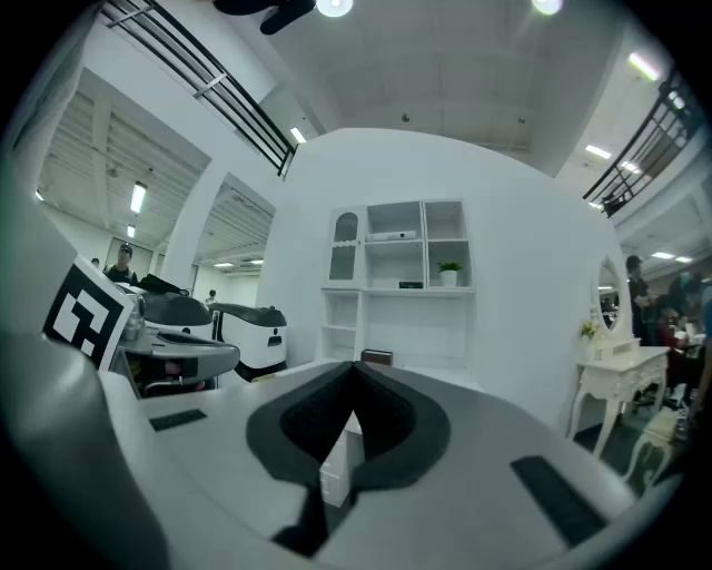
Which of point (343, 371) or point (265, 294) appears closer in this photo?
point (343, 371)

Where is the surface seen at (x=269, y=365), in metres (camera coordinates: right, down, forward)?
(-0.607, 0.577, 1.018)

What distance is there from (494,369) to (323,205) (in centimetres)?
201.4

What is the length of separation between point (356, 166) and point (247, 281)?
466.0cm

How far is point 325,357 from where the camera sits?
111.1 cm

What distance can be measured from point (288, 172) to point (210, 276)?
533.3cm

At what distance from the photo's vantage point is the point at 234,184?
150.3 centimetres

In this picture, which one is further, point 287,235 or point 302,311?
point 287,235

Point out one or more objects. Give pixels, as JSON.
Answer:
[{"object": "desk drawers", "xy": [335, 470]}]

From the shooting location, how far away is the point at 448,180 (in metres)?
1.246

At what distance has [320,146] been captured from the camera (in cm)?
203.0

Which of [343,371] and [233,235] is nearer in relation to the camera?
[343,371]

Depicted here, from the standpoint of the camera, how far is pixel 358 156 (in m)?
1.684

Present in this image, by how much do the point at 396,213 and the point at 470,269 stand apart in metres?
0.669

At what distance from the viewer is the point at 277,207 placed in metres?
1.952

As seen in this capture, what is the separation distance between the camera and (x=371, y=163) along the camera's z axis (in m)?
1.591

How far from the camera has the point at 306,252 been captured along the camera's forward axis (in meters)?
1.561

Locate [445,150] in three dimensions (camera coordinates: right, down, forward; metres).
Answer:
(0.903, -1.351, 1.341)
